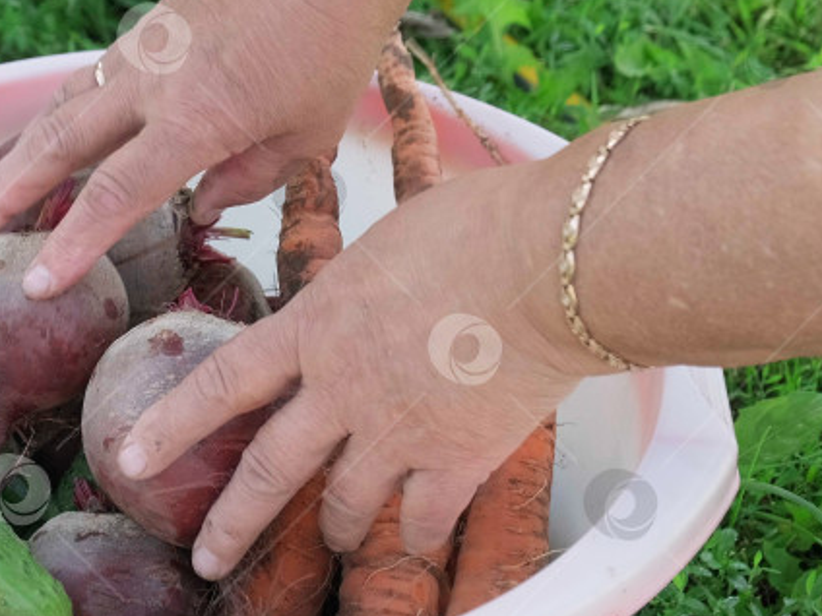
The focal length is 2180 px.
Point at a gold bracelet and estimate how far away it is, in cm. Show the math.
Pixel: (570, 250)
Endpoints: (582, 343), (615, 128)
Span in pixels = sqrt((615 - 582)**2 + (343 - 128)**2) = 218 px
Physical span ~ 6.2 cm
Depth = focal length * physical span / span in pixels = 2180 * 6.2 / 218 = 62.0 cm
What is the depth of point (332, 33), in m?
0.740
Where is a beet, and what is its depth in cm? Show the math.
Pixel: (138, 392)
Endpoints: (158, 318), (167, 541)
Span in pixels = sqrt((167 - 158)**2 + (541 - 318)**2) = 223 px
Physical span ~ 7.4 cm
Depth = focal length * physical span / span in pixels = 2180 * 7.4 / 223 = 72.3 cm
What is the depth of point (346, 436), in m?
0.685
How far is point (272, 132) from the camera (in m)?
0.761
